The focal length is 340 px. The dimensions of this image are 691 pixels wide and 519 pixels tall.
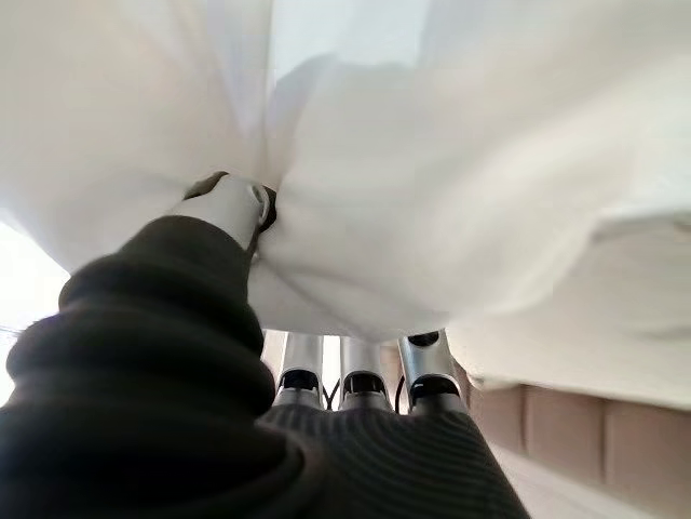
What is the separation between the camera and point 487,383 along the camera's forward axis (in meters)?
0.89

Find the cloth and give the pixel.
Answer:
(432,195)
